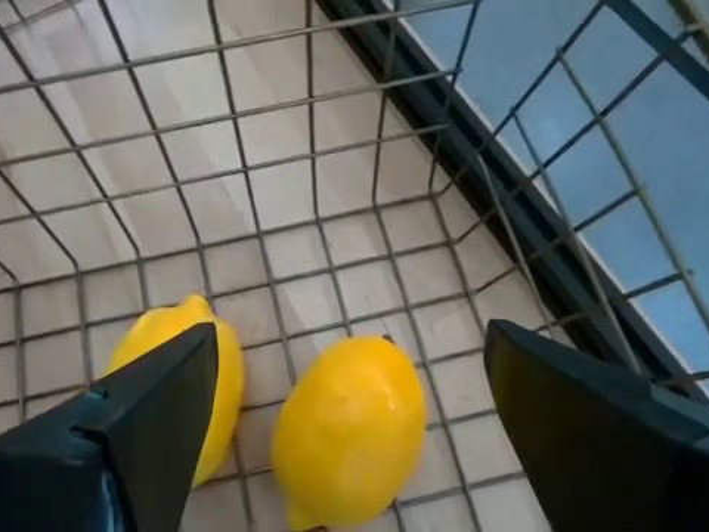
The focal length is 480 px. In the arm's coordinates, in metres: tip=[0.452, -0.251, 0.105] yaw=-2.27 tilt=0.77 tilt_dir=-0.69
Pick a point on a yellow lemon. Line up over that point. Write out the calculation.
Yellow lemon: pixel (350, 423)
Going straight down, the gripper lands at: (337, 379)
Offset right in the image ≈ 0.003 m
Offset up in the image ≈ -0.013 m
Image right, in the arm's axes = (cos(yaw), sin(yaw)) = (cos(-2.27), sin(-2.27)) = (-0.644, -0.765)
Image up, in the arm's axes = (-sin(yaw), cos(yaw)) = (0.765, -0.644)
Move = offset right * image right + offset up * image up = 0.003 * (-0.644, -0.765) + (-0.013) * (0.765, -0.644) = (-0.012, 0.006) m
New position = tip + move = (0.452, -0.251) + (-0.012, 0.006) = (0.440, -0.245) m
Length of the move = sqrt((-0.012)^2 + 0.006^2) = 0.013 m
Lined up already (within 0.02 m)? 0.013 < 0.02, so yes
